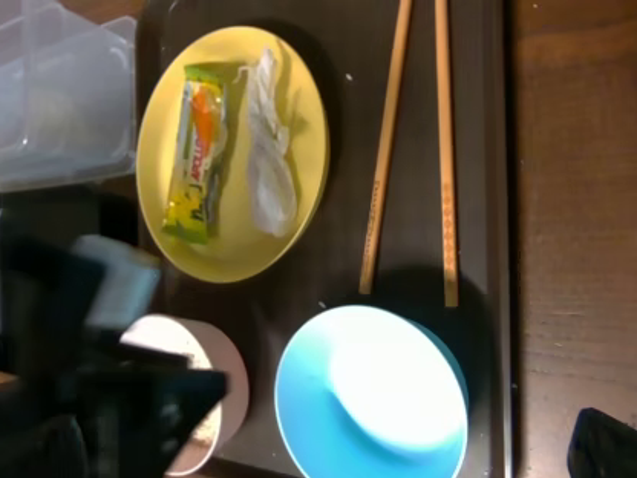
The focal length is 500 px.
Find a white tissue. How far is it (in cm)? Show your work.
Position in the image: (268, 173)
Endpoints: (256, 64), (277, 236)
Span in pixels = √((277 − 256)² + (236 − 64)²) = 173 px
Actual span ≈ 12.2 cm
Depth = focal length × actual span / span in pixels = 500 × 12.2 / 173 = 35.3 cm
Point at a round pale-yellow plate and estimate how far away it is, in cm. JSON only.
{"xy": [241, 250], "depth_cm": 37.8}
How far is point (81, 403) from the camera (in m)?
0.232
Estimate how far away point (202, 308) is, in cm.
40.8
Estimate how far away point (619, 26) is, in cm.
24.9
